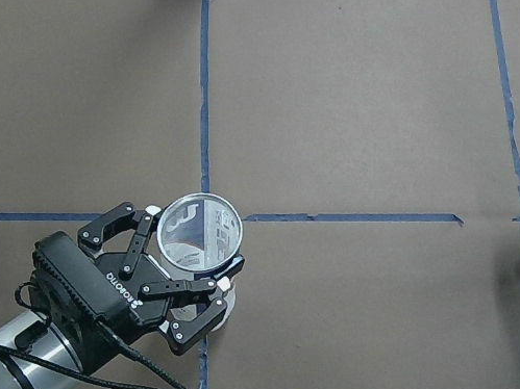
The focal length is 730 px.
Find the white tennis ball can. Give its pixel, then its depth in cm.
(198, 232), 74.5 cm
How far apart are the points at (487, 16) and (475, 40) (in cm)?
5.1
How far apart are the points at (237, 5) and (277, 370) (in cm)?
53.0
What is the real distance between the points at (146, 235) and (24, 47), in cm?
48.2
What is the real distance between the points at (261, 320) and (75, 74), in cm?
42.3
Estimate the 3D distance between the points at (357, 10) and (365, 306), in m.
0.44
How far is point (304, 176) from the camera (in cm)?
92.2
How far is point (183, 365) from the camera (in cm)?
83.1
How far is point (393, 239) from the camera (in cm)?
89.1
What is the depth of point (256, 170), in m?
0.93
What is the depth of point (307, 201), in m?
0.90
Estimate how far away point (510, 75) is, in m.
0.98
